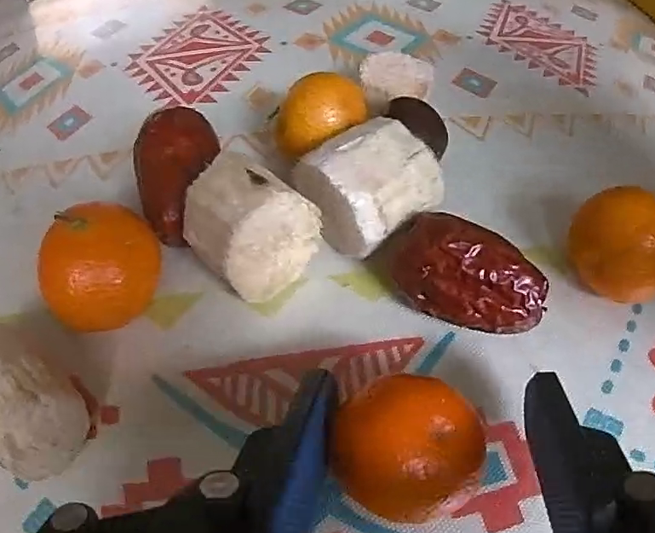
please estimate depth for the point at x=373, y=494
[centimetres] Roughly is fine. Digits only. 10
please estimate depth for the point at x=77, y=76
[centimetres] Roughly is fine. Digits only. 23
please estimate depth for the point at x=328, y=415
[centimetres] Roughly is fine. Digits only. 12
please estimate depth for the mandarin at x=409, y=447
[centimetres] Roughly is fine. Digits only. 10
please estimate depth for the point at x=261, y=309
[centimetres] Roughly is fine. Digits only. 15
